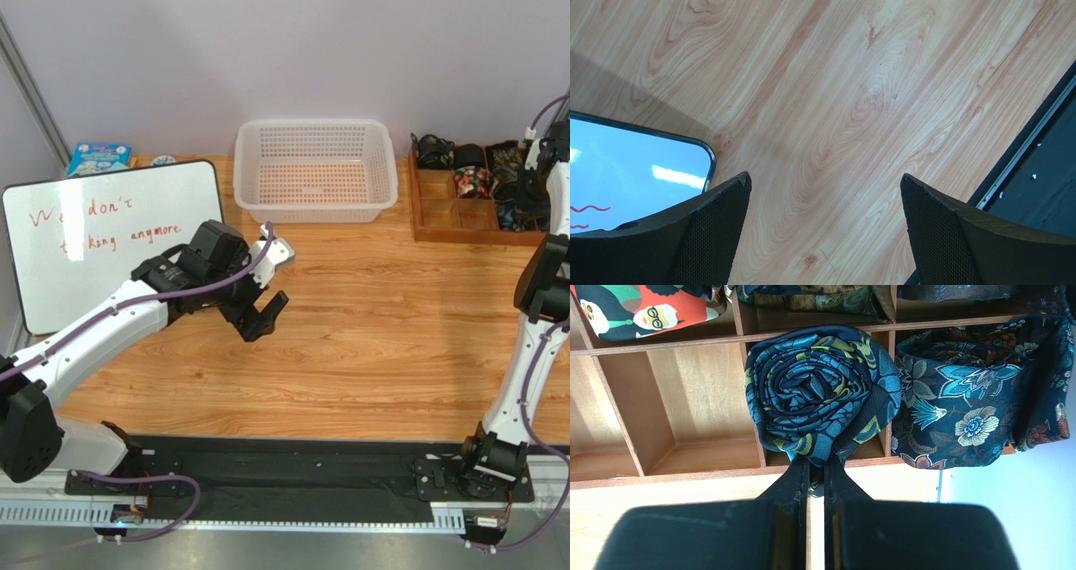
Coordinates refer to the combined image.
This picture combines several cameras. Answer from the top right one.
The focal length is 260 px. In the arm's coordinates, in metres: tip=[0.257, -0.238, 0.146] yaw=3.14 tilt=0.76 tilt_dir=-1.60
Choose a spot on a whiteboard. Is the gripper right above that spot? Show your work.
Whiteboard: at (629, 172)
Where the gripper would land: (822, 147)
Gap right in the picture ≈ -0.170 m
Gap up in the picture ≈ -0.015 m
Picture right, in the arm's axes = (cos(yaw), sin(yaw)) = (cos(3.14), sin(3.14)) = (-1.000, 0.002)
Picture up, in the arm's axes = (-sin(yaw), cos(yaw)) = (-0.002, -1.000)
Move = gap right · picture right + gap up · picture up = -0.170 · (-1.000, 0.002) + (-0.015) · (-0.002, -1.000) = (0.170, 0.015) m
Goal = tip + move = (0.257, -0.238) + (0.170, 0.015) = (0.427, -0.223) m
Distance to move = √(0.170² + 0.015²) = 0.171 m
Lined up (within 0.02 m)? 0.171 ≥ 0.02, so no
